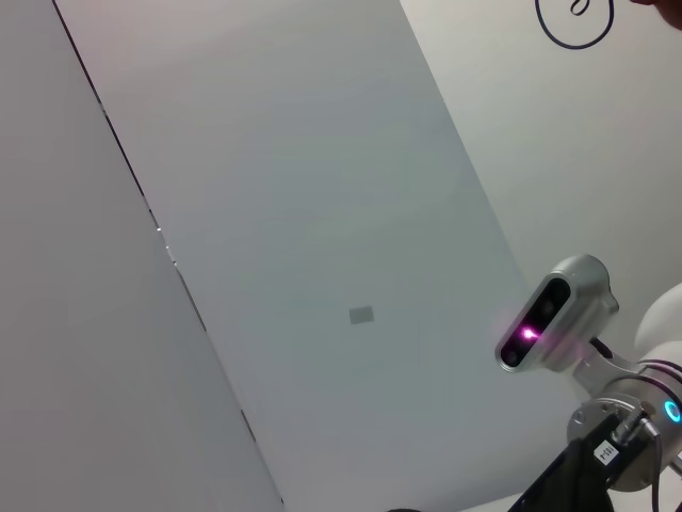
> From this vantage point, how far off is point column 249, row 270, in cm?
84.0cm
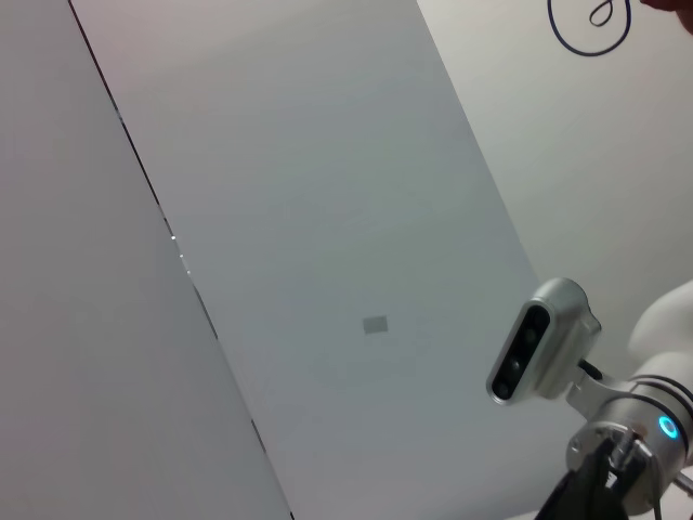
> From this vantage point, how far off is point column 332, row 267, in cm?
81.9cm
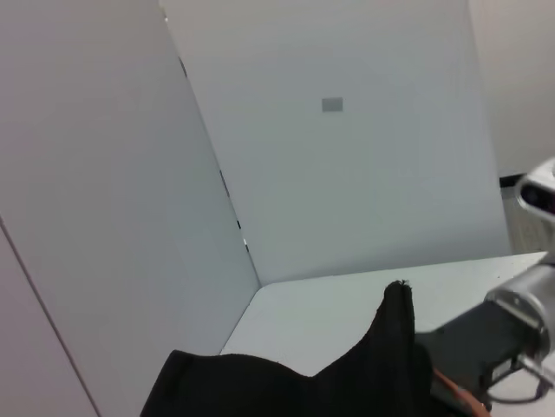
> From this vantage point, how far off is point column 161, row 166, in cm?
68.9cm
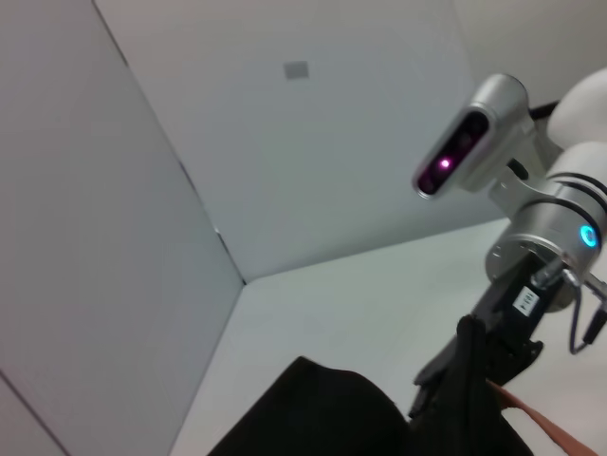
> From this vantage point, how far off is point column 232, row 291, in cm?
85.9cm
